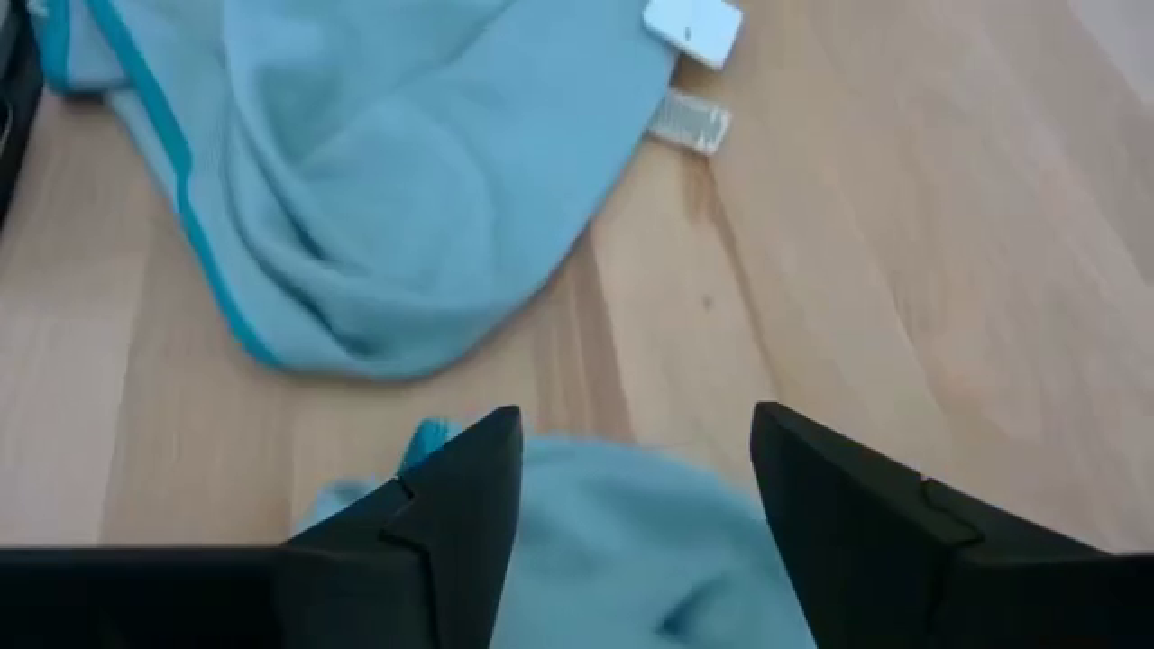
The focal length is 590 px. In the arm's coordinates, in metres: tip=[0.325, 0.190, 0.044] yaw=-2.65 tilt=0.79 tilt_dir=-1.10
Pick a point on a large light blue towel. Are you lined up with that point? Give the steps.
Large light blue towel: at (397, 163)
Spot straight below the gripper: (619, 468)
Gap right in the image ~ -0.066 m
Gap up in the image ~ 0.093 m
Image right, in the arm's axes = (cos(yaw), sin(yaw)) = (cos(-2.65), sin(-2.65)) = (-0.882, -0.472)
Image up, in the arm's axes = (-sin(yaw), cos(yaw)) = (0.472, -0.882)
Move = gap right * image right + gap up * image up = -0.066 * (-0.882, -0.472) + 0.093 * (0.472, -0.882) = (0.102, -0.051) m
New position = tip + move = (0.325, 0.190) + (0.102, -0.051) = (0.427, 0.139) m
Length of the move = sqrt(0.102**2 + (-0.051)**2) = 0.114 m
Lined up (within 0.02 m)? 0.114 >= 0.02, so no
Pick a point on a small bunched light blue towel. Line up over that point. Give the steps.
Small bunched light blue towel: at (595, 541)
Spot straight below the gripper: (619, 468)
Gap right in the image ~ -0.005 m
Gap up in the image ~ -0.016 m
Image right, in the arm's axes = (cos(yaw), sin(yaw)) = (cos(-2.65), sin(-2.65)) = (-0.882, -0.472)
Image up, in the arm's axes = (-sin(yaw), cos(yaw)) = (0.472, -0.882)
Move = gap right * image right + gap up * image up = -0.005 * (-0.882, -0.472) + (-0.016) * (0.472, -0.882) = (-0.003, 0.016) m
New position = tip + move = (0.325, 0.190) + (-0.003, 0.016) = (0.322, 0.206) m
Length of the move = sqrt((-0.003)**2 + 0.016**2) = 0.016 m
Lined up before the move (within 0.02 m)? 0.016 < 0.02, so yes
